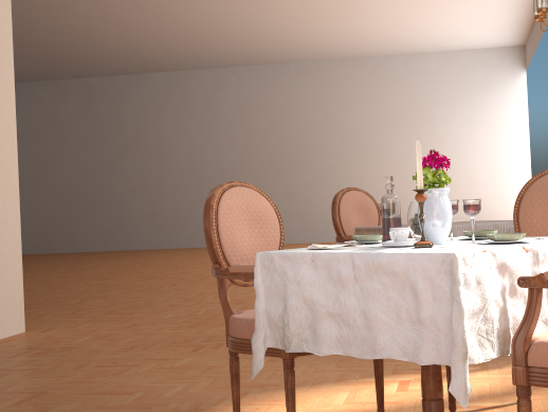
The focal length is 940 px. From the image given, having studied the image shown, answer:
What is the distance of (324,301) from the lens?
282cm

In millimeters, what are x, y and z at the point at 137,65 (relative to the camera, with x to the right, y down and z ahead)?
(-2931, -3018, 20160)

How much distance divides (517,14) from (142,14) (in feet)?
21.4

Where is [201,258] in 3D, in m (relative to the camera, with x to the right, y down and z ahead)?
(-1.24, 0.90, 16.10)

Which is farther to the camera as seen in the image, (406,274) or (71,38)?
(71,38)

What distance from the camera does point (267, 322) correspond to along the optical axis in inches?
118

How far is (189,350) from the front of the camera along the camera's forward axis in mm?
5590

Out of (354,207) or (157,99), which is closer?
(354,207)

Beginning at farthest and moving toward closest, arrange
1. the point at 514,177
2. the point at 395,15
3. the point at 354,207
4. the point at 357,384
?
1. the point at 514,177
2. the point at 395,15
3. the point at 354,207
4. the point at 357,384

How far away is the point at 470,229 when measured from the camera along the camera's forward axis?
16.6 ft

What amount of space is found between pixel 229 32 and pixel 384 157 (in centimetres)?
514

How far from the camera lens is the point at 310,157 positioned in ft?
67.7

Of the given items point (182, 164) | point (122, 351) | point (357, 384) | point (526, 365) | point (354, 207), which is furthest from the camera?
point (182, 164)

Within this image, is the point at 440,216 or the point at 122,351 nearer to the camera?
the point at 440,216

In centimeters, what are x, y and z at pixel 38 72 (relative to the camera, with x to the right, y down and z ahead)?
(-513, -291, 2059)

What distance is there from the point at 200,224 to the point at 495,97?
23.1 feet

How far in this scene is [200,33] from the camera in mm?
16839

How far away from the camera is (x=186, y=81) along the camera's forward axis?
2119cm

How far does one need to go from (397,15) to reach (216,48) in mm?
4097

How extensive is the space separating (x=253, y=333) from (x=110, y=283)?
8334mm

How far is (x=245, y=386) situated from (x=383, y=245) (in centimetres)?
169

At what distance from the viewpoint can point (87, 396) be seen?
170 inches

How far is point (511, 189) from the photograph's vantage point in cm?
1977
